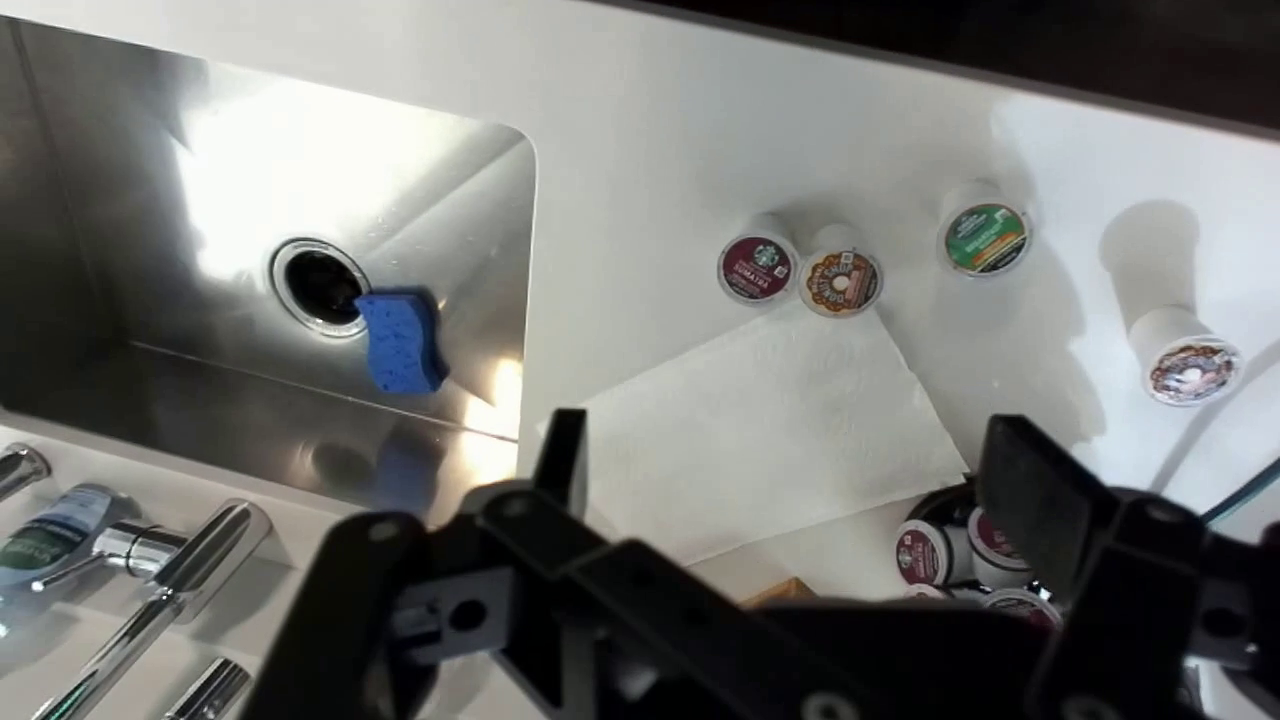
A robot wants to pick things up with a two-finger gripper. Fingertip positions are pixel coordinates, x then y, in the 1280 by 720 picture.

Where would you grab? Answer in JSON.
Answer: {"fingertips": [[914, 251], [1037, 190]]}

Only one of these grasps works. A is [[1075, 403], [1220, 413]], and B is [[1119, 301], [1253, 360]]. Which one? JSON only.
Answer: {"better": "B", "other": "misses"}

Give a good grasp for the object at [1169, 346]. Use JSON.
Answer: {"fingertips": [[1114, 377], [1233, 313]]}

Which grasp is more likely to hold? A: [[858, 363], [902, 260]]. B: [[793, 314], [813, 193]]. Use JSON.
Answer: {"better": "B", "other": "slips"}

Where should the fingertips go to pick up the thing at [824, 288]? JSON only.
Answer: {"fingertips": [[782, 313], [825, 195]]}

